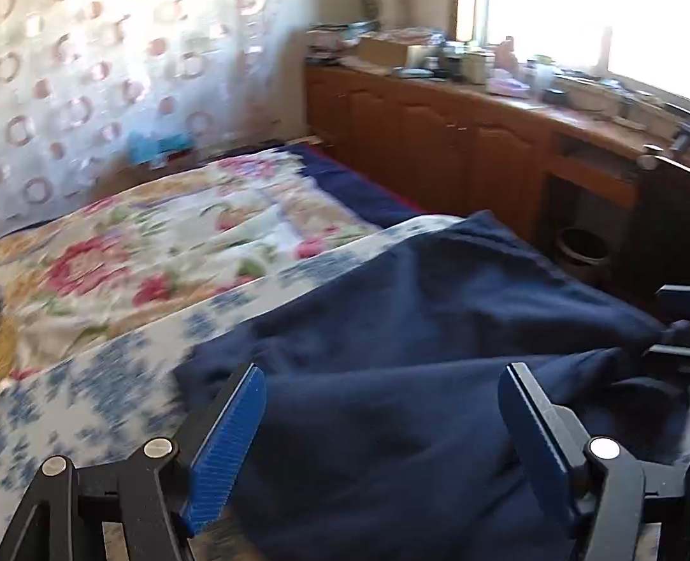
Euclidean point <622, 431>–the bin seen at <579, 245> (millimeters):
1372
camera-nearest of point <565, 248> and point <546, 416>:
point <546, 416>
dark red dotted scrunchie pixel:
no dark red dotted scrunchie in view
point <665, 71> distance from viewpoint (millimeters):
953
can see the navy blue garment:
yep
